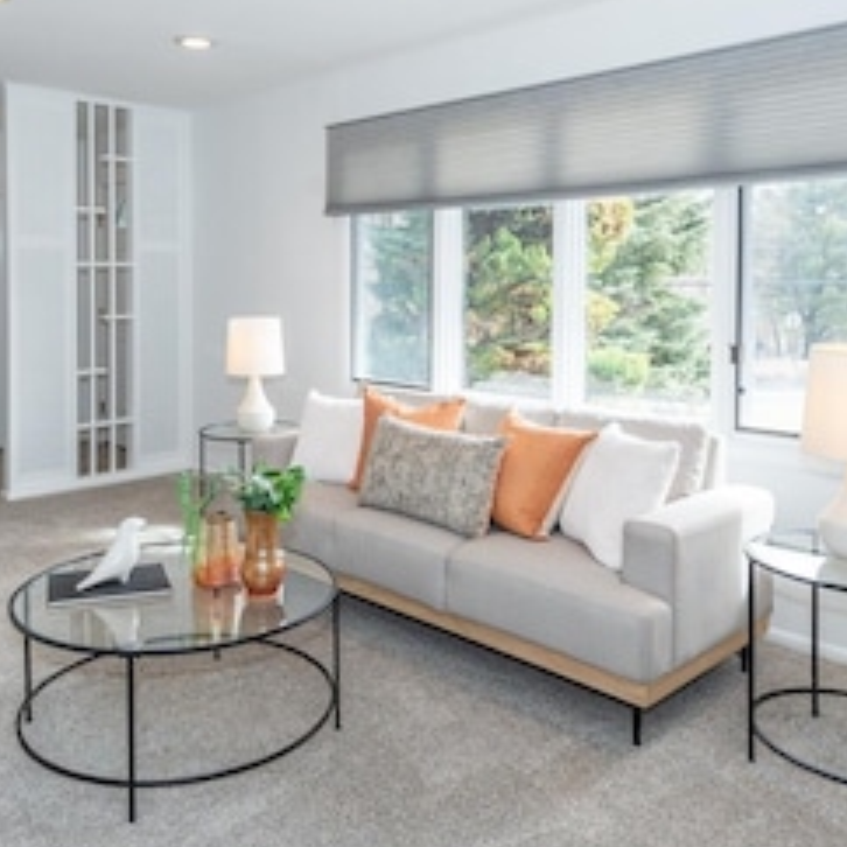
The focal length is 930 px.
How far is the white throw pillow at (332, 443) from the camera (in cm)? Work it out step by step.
Edges: (327, 394), (327, 483)
True span ≈ 36.7 cm
Apparent span = 483 - 394 = 89 px
Distance from the camera = focal length × true span / apparent span = 930 × 36.7 / 89 = 383.5 cm
